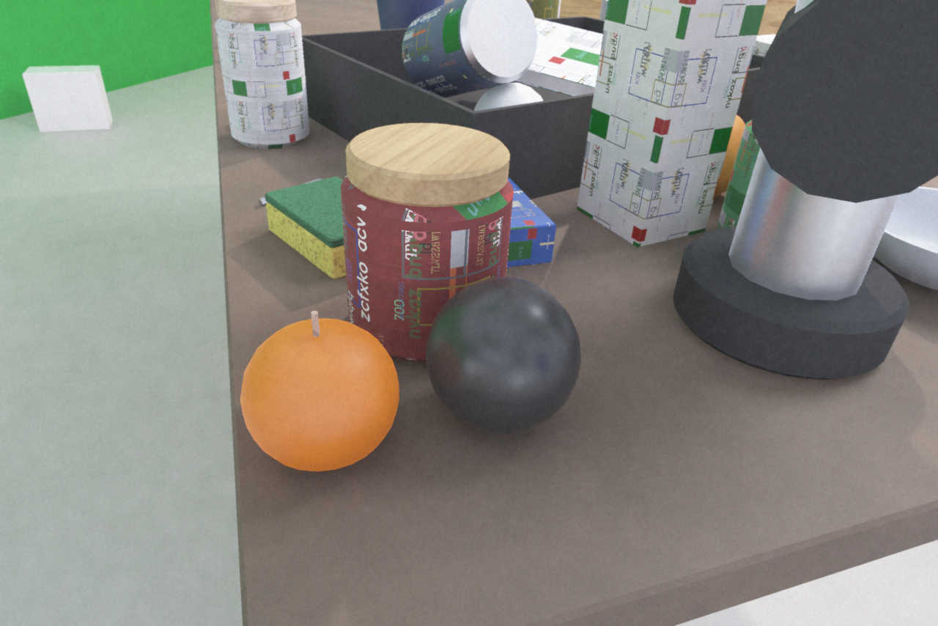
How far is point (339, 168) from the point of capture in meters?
0.550

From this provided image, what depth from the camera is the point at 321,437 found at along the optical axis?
23.4cm

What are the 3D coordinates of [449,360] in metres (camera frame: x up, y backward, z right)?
(-0.019, -0.256, -0.008)

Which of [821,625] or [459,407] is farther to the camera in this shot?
[821,625]

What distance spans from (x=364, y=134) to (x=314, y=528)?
0.183 m

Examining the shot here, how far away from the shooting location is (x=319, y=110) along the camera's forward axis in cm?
64.3

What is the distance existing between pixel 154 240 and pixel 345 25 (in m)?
1.068

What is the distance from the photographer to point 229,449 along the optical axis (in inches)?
47.39

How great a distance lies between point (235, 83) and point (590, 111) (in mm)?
298

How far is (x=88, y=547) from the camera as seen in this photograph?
3.330 feet

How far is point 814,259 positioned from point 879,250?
0.433 ft

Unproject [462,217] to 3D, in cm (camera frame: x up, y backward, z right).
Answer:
(4.2, -28.5, -0.3)

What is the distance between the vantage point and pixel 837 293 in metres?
0.329

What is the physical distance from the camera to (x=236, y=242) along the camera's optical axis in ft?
1.406

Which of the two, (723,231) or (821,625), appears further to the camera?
(821,625)

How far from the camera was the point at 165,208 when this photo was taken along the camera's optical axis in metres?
2.070

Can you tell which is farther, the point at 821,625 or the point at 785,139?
the point at 821,625
